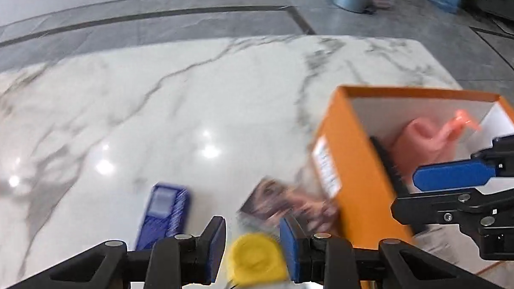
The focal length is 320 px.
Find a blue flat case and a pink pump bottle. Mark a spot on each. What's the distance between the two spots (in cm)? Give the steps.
Blue flat case: at (163, 211), depth ≈ 29.9 cm
Pink pump bottle: at (460, 122), depth ≈ 32.0 cm
Offset in the image plane ≈ 35.0 cm
Depth offset = 32.0 − 29.9 = 2.1 cm
Total distance = √(offset in the image plane² + depth offset²) = √(35.0² + 2.1²) = 35.1 cm
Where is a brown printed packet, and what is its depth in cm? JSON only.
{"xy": [282, 200], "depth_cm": 30.6}
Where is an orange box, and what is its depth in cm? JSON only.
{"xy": [358, 170], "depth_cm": 26.0}
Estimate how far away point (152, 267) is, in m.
0.080
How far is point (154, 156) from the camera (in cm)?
35.6
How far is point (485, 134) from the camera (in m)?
0.390
